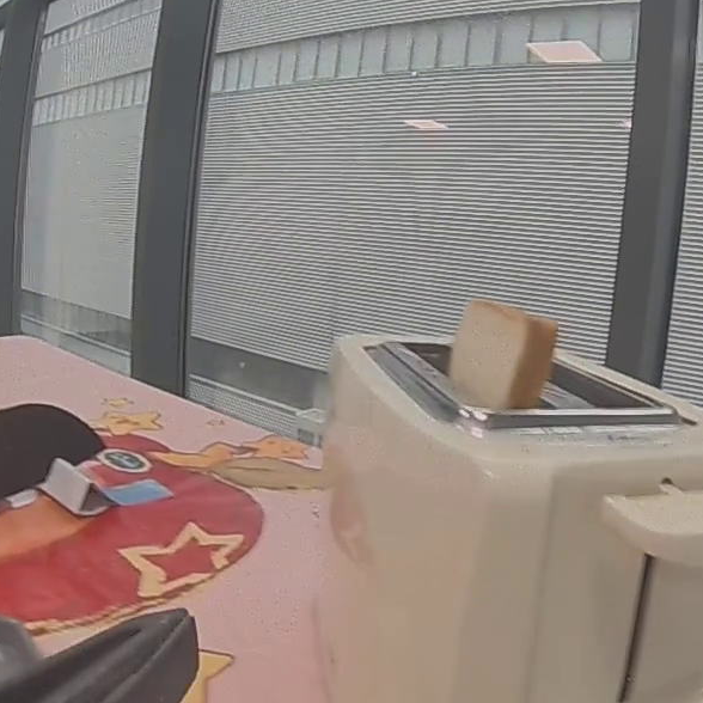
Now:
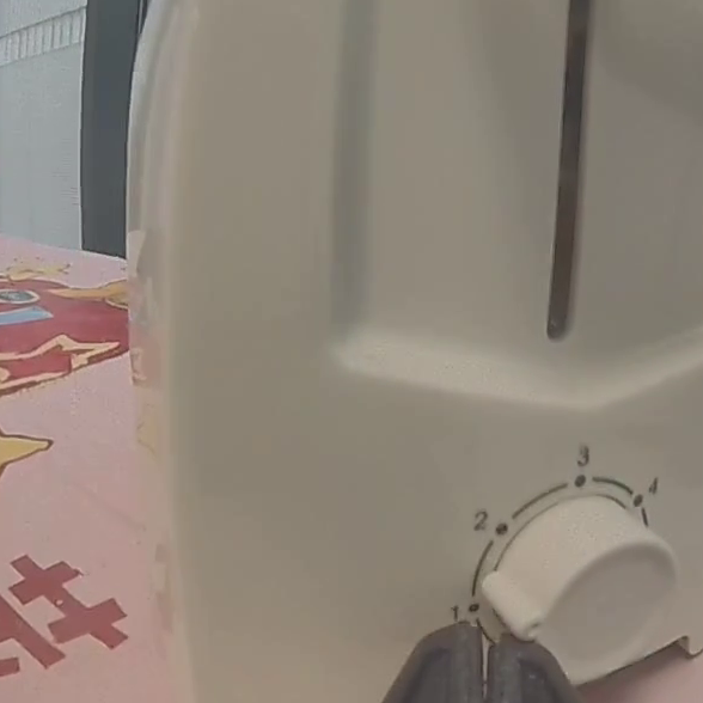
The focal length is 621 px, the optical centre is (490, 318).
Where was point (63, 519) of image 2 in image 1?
out of view
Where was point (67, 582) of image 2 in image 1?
out of view
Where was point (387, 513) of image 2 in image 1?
out of view
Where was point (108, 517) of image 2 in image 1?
out of view
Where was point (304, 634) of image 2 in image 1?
out of view
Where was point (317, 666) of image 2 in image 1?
out of view
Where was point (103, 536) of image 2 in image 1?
out of view
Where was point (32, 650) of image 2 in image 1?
out of view
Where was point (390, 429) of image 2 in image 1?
out of view
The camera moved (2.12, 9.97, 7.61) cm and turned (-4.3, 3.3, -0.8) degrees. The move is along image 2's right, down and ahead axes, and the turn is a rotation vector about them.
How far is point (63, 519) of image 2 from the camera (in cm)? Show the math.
Same point in image 1: out of view, so can't triangulate
Depth ≈ 16.5 cm
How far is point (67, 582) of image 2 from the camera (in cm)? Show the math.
Same point in image 1: out of view, so can't triangulate
Depth ≈ 13.8 cm
